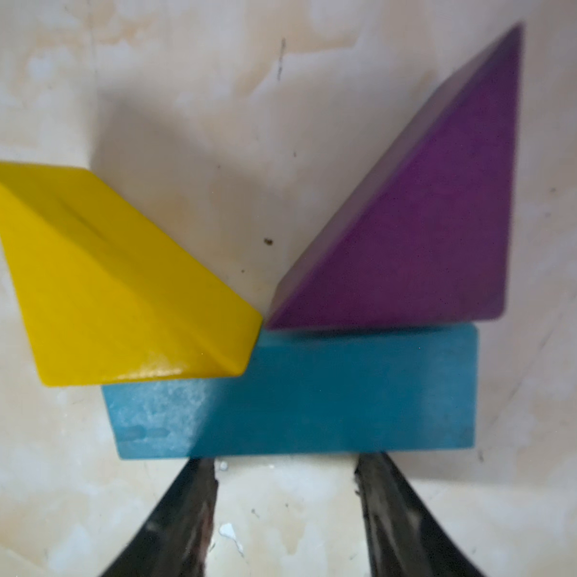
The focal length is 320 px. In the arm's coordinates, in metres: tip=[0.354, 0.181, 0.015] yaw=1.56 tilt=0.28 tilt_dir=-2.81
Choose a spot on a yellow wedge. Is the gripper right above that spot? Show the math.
Yellow wedge: at (115, 285)
Where the gripper would land: (291, 456)
Error right in the image ≈ -0.030 m
Error up in the image ≈ 0.056 m
Image right, in the arm's axes = (cos(yaw), sin(yaw)) = (cos(1.56), sin(1.56)) = (0.011, 1.000)
Image up, in the arm's axes = (-sin(yaw), cos(yaw)) = (-1.000, 0.011)
Move = error right × image right + error up × image up = -0.030 × (0.011, 1.000) + 0.056 × (-1.000, 0.011) = (-0.056, -0.029) m
Goal = tip + move = (0.354, 0.181) + (-0.056, -0.029) = (0.298, 0.152) m
Distance to move = √((-0.056)² + (-0.029)²) = 0.063 m
Lined up (within 0.02 m)? 0.063 ≥ 0.02, so no
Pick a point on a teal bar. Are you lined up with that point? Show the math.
Teal bar: at (316, 399)
Where the gripper would land: (291, 456)
Error right in the image ≈ 0.007 m
Error up in the image ≈ 0.028 m
Image right, in the arm's axes = (cos(yaw), sin(yaw)) = (cos(1.56), sin(1.56)) = (0.011, 1.000)
Image up, in the arm's axes = (-sin(yaw), cos(yaw)) = (-1.000, 0.011)
Move = error right × image right + error up × image up = 0.007 × (0.011, 1.000) + 0.028 × (-1.000, 0.011) = (-0.028, 0.007) m
Goal = tip + move = (0.354, 0.181) + (-0.028, 0.007) = (0.326, 0.188) m
Distance to move = √((-0.028)² + 0.007²) = 0.029 m
Lined up (within 0.02 m)? 0.029 ≥ 0.02, so no
